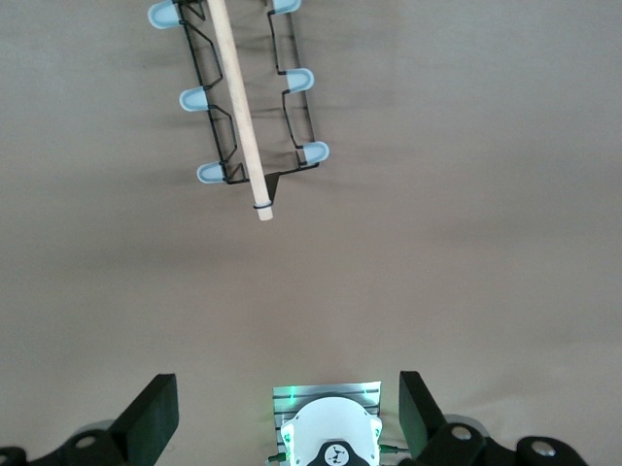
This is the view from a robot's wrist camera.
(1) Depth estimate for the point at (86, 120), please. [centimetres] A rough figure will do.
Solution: approximately 49 centimetres
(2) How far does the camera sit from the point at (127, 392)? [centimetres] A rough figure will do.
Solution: approximately 66 centimetres
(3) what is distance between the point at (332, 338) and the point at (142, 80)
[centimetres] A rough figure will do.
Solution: approximately 48 centimetres
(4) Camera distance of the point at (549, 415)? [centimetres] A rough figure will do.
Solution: approximately 73 centimetres
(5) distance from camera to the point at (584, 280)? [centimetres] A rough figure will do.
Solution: approximately 62 centimetres
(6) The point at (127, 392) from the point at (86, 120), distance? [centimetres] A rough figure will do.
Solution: approximately 46 centimetres
